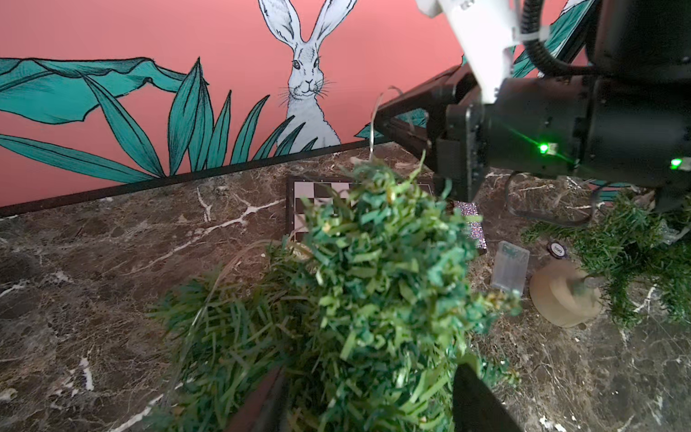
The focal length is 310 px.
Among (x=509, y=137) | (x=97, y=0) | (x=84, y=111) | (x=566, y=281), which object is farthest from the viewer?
(x=566, y=281)

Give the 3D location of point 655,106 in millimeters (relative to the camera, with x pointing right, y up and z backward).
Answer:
(153, 51, -139)

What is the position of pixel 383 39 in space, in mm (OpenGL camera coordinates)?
(70, 297, -536)

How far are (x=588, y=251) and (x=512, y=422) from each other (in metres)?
0.38

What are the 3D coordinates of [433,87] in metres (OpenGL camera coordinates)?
(0.060, 0.082, -0.201)

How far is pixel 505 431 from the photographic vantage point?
66mm

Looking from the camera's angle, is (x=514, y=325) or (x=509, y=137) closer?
(x=509, y=137)

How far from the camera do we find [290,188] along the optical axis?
54.1cm

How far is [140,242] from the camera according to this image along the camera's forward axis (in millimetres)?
486

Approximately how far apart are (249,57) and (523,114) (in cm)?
42.8

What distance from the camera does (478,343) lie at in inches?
18.21

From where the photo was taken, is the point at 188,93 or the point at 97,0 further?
the point at 188,93

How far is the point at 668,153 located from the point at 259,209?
19.96 inches

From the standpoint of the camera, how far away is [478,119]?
0.599ft

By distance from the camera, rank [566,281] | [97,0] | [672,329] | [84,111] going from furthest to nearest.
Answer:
1. [672,329]
2. [566,281]
3. [84,111]
4. [97,0]

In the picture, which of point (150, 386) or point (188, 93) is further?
point (188, 93)

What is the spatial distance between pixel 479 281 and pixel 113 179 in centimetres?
63.9

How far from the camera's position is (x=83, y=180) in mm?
524

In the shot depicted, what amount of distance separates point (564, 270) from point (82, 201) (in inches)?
31.24

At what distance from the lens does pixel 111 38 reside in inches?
15.54

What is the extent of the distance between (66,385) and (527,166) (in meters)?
0.52

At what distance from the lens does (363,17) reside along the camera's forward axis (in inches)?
19.45

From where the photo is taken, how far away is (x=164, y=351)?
41.2cm
